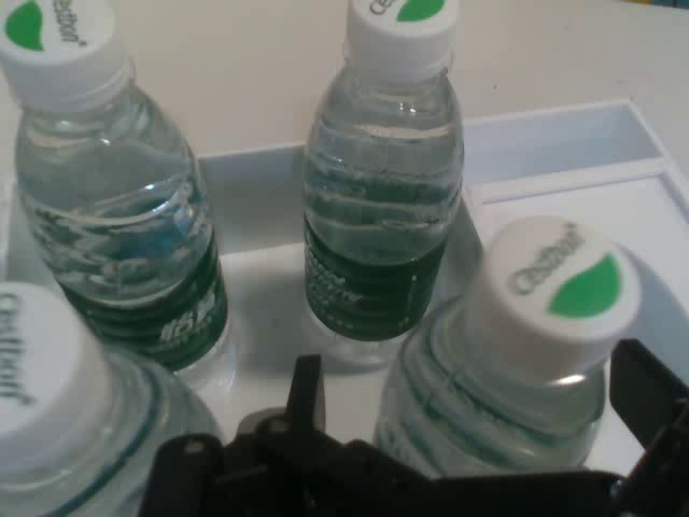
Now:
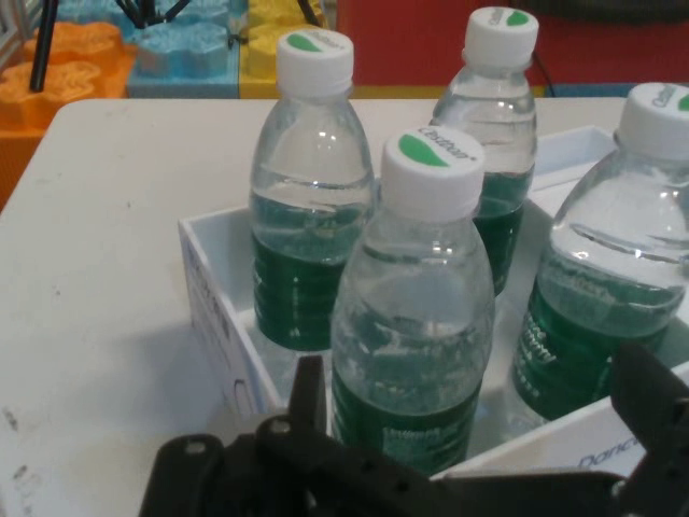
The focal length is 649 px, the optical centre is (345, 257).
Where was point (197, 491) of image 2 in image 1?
on the gripper
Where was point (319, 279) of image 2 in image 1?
[117, 319]
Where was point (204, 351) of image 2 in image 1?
hidden
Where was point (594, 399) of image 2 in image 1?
out of view
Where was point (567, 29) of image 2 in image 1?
out of view
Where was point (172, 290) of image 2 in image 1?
hidden
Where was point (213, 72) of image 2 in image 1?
out of view
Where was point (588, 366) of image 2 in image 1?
out of view
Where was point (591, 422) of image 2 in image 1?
out of view
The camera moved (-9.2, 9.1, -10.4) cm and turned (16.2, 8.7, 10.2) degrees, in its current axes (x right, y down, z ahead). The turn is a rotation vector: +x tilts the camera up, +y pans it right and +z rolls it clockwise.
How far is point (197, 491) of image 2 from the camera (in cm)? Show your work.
In image 1: it moves with the camera, so can't triangulate
Estimated depth: about 10.7 cm
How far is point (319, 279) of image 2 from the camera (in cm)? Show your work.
In image 1: (117, 319)
Lens distortion: small
With the camera's turn undone = (117, 319) rotated by (-16.2, -8.7, -10.2) degrees = (9, 583)
Disparity in x = 9 - 319 = -310 px
Pixels from centre = 9 - 345 = -336 px
Depth = (focal length * move right - pixels from centre * move ahead) / disparity = (649 * (-9.2) - (-336) * (-10.4)) / (-310) = (-5970.8 - 3494.4) / (-310) = -9465.2 / (-310) = 30.5 cm
